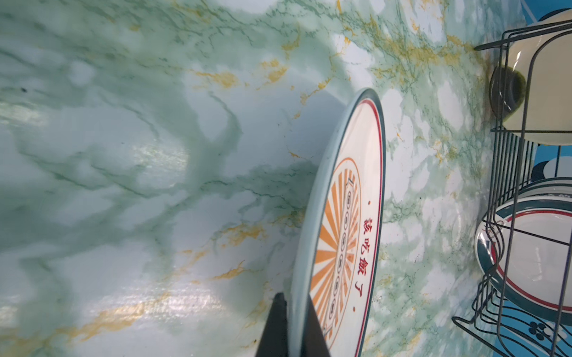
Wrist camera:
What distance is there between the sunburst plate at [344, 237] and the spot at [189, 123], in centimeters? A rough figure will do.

11 cm.

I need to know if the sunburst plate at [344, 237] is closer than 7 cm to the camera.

No.

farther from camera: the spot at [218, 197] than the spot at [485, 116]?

No.

